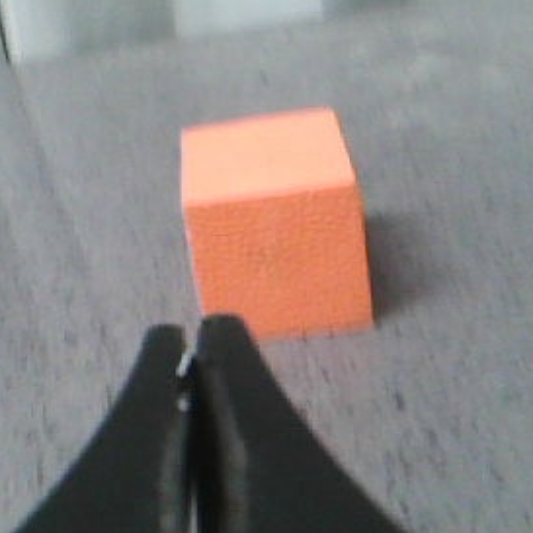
Would you say the orange cube is wider than 2.5 centimetres?
yes
depth of the orange cube
Roughly is fine. Don't use digits.
thirty-three centimetres
